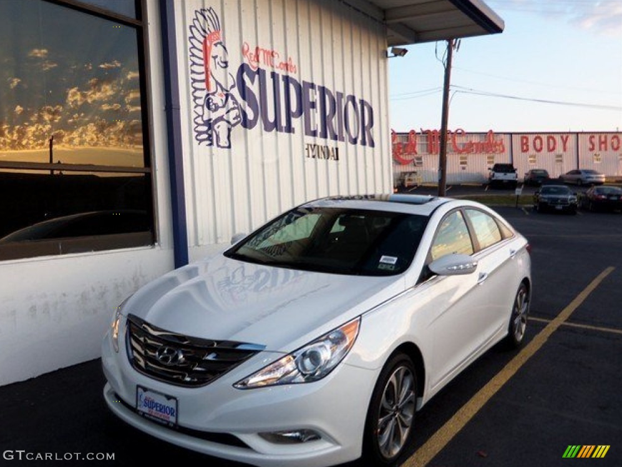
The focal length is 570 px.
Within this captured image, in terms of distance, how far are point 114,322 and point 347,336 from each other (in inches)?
58.2

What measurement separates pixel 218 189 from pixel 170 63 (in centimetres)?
156

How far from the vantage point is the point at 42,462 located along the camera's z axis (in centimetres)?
330

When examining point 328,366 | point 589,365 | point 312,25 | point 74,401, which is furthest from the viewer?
point 312,25

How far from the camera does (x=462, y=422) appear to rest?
3925 millimetres

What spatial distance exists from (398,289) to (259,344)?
102cm

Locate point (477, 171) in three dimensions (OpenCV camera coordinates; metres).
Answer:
(15.85, -5.91, 54.20)

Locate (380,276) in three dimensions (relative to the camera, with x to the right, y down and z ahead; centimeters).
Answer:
(44, 27, 359)

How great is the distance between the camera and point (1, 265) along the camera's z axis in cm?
454

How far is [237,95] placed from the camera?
7.17 meters

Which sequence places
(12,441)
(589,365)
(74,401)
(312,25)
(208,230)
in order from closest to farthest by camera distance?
(12,441)
(74,401)
(589,365)
(208,230)
(312,25)

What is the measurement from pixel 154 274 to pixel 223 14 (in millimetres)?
3294

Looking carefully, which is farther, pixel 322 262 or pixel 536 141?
pixel 536 141

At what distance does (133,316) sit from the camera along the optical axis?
3.31m

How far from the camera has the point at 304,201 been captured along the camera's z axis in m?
8.41

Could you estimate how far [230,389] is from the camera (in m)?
2.72

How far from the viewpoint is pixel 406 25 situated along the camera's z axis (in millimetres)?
11294

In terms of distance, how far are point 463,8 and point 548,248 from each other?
6.95 m

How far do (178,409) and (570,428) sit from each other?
2.71m

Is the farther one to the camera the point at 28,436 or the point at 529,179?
the point at 529,179

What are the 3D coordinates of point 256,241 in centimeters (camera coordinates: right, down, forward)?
(-44, 6, 458)

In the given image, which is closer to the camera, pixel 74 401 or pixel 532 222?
pixel 74 401

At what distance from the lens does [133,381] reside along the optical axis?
9.86 ft
